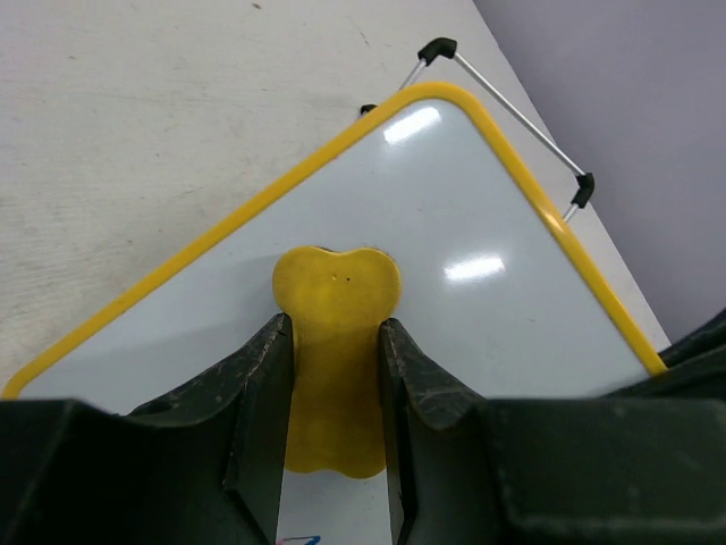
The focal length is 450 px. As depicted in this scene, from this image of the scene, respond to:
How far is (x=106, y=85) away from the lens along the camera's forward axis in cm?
25.1

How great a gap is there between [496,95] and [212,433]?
56.3 centimetres

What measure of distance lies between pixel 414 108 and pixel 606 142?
54.5 centimetres

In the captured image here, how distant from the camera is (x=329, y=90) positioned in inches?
14.21

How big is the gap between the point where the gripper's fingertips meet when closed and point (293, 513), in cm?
7.3

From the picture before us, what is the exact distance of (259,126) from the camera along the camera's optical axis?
0.303 meters

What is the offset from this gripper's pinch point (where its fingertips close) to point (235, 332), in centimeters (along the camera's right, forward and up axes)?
(-3.6, 0.4, -0.2)

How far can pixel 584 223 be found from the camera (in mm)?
532

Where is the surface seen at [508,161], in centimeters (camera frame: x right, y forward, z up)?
(5.0, 14.4, 3.7)

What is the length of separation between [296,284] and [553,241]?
0.084 m

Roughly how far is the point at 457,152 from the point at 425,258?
0.036m

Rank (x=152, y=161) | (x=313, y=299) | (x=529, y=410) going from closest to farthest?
(x=529, y=410)
(x=313, y=299)
(x=152, y=161)

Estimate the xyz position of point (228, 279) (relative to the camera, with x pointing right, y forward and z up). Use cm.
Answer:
(-4.3, 15.3, -0.1)

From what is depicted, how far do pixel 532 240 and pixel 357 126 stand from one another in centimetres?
6.9

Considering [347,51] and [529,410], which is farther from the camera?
[347,51]

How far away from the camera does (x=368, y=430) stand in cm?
13.7

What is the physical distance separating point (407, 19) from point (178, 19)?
28.1 centimetres

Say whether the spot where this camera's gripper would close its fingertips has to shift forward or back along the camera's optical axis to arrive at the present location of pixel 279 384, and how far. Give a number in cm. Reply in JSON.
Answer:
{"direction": "back", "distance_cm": 3.3}

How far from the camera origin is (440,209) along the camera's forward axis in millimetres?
147

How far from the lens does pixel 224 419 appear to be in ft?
0.230

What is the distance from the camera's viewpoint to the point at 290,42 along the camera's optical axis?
35.8 cm

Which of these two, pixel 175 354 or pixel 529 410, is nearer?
pixel 529 410

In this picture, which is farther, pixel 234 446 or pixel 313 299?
pixel 313 299

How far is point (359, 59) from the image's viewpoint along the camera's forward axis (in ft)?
1.320

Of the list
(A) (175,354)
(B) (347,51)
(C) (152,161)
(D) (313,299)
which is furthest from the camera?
(B) (347,51)

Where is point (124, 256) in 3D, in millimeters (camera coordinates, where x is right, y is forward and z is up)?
(-114, 219, 10)

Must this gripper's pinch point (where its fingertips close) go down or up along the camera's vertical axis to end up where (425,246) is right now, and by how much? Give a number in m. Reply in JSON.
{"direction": "up", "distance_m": 0.027}
